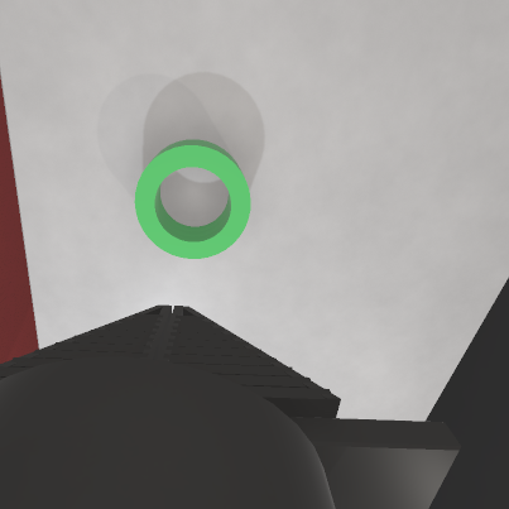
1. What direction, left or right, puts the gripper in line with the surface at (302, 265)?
right
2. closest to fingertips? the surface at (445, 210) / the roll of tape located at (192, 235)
the roll of tape located at (192, 235)
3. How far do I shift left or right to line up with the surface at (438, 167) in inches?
10.0 inches to the right
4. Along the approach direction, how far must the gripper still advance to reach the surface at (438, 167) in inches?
12.0 inches
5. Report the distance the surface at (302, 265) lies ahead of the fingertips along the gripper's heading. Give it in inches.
11.9 inches
